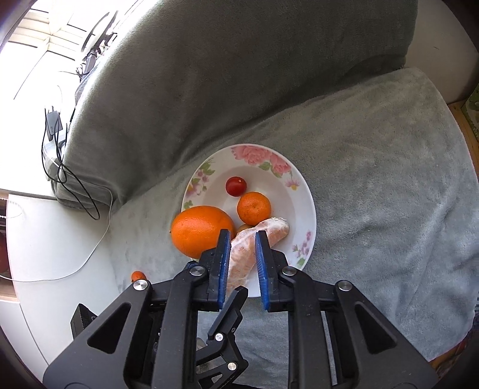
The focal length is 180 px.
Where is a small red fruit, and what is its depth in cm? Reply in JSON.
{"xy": [235, 184], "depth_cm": 21.6}
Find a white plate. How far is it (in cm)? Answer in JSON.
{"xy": [266, 172], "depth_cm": 20.3}
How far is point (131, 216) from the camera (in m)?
0.381
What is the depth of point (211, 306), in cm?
6.4
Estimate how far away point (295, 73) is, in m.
0.171
